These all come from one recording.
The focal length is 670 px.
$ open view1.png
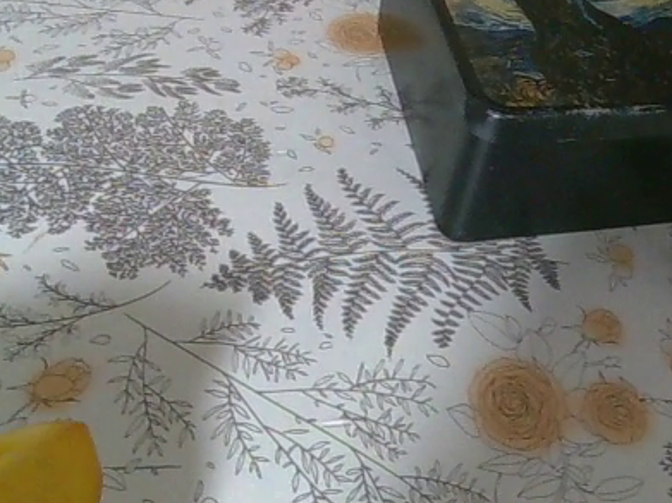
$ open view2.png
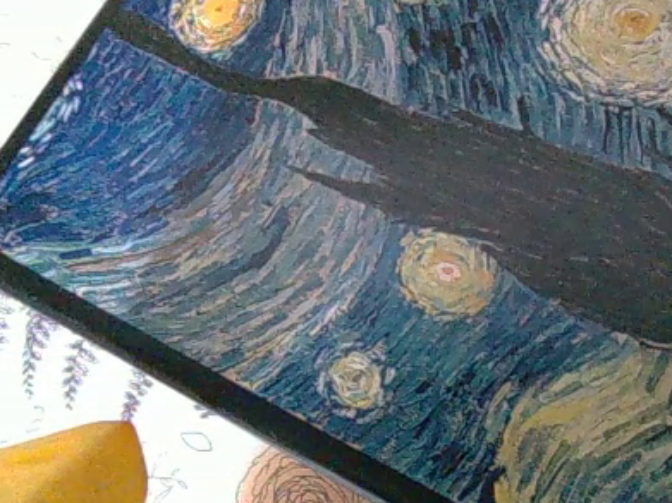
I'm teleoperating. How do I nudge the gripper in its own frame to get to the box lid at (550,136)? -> right 2.1 cm, up 3.2 cm and forward 4.1 cm
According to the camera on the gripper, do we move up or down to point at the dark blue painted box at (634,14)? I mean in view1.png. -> up
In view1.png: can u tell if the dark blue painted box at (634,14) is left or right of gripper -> right
